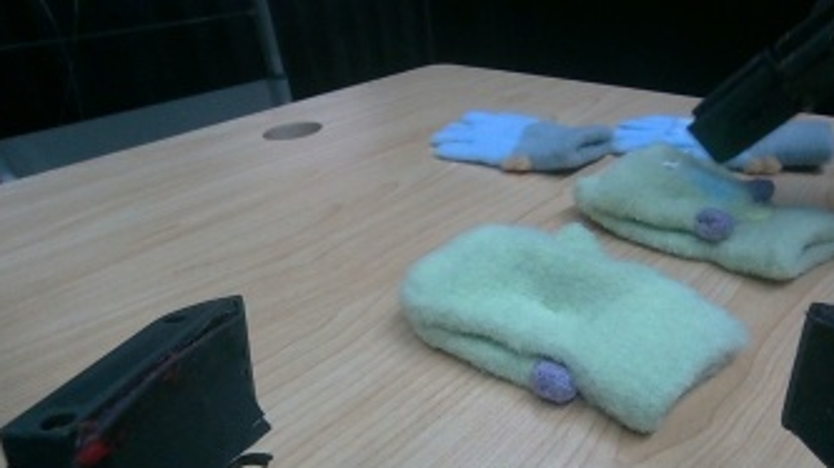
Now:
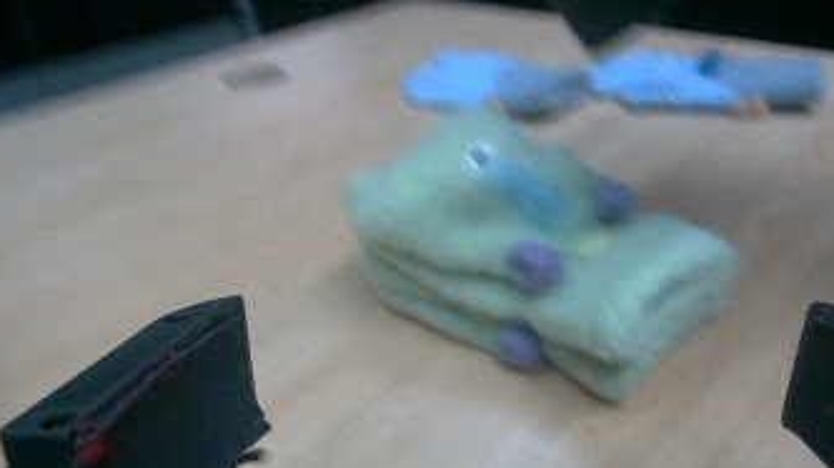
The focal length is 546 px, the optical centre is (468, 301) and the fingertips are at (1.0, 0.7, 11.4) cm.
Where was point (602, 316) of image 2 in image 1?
[630, 351]
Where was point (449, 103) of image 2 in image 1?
[479, 161]
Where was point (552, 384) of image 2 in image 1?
[584, 417]
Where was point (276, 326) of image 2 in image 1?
[314, 358]
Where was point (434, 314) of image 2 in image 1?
[471, 351]
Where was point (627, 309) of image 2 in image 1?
[657, 345]
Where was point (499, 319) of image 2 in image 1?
[534, 355]
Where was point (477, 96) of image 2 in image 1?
[505, 154]
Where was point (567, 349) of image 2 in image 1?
[598, 383]
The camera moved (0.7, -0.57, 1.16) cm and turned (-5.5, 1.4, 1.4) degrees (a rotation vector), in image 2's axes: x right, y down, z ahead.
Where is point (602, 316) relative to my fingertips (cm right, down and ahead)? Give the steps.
Same point in image 1: (630, 351)
Lens distortion: small
Corrected for the turn = (630, 351) rotated by (5.5, -1.4, -1.4) degrees = (616, 295)
Parallax in y = 295 − 316 = -21 px
Pixels from centre = 295 − 301 = -6 px
Depth = (focal length × move down − pixels from centre × move ahead) / parallax = (546 × (-0.57) − (-6) × 1.16) / (-21) = (-311.22 − (-6.96)) / (-21) = -304.26 / (-21) = 14.5 cm
Right of the camera = (x − centre x) × depth / focal length = (602 − 468) × 14.5 / 546 = 3.6 cm
Down from the camera = (y − centre y) × depth / focal length = (316 − 301) × 14.5 / 546 = 0.4 cm
From the fingertips = (right, down, depth) − fingertips = (3.6, 0.4, 14.5) − (1.0, 0.7, 11.4) = (2.6, -0.3, 3.1) cm
If I closed now, would that point be between the fingertips? no
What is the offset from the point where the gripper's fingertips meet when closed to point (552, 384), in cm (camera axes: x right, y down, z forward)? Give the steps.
Same point in image 1: (584, 417)
Lens distortion: small
Corrected for the turn = (584, 417) rotated by (5.5, -1.4, -1.4) degrees = (571, 360)
Parallax in y = 360 − 384 = -24 px
Pixels from centre = 360 − 301 = 59 px
Depth = (focal length × move down − pixels from centre × move ahead) / parallax = (546 × (-0.57) − 59 × 1.16) / (-24) = (-311.22 − 68.44) / (-24) = -379.66 / (-24) = 15.8 cm
Right of the camera = (x − centre x) × depth / focal length = (552 − 468) × 15.8 / 546 = 2.4 cm
Down from the camera = (y − centre y) × depth / focal length = (384 − 301) × 15.8 / 546 = 2.4 cm
From the fingertips = (right, down, depth) − fingertips = (2.4, 2.4, 15.8) − (1.0, 0.7, 11.4) = (1.4, 1.7, 4.4) cm
If I closed now, would that point be between the fingertips? no
